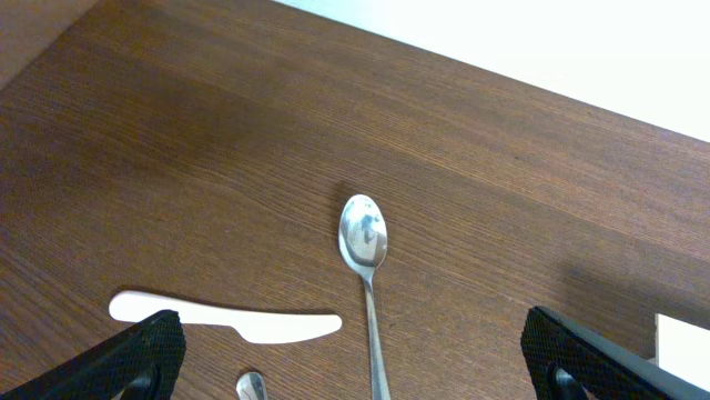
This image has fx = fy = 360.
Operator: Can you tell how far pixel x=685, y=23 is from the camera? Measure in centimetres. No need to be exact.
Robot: about 31 cm
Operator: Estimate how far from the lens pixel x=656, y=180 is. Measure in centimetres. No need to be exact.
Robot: about 36 cm
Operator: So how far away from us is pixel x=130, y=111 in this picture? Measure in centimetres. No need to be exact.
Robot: about 36 cm
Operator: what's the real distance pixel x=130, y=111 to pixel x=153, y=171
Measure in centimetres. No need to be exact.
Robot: about 8 cm
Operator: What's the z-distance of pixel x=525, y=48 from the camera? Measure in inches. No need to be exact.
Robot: about 15 in
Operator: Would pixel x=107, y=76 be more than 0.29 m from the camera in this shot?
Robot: yes
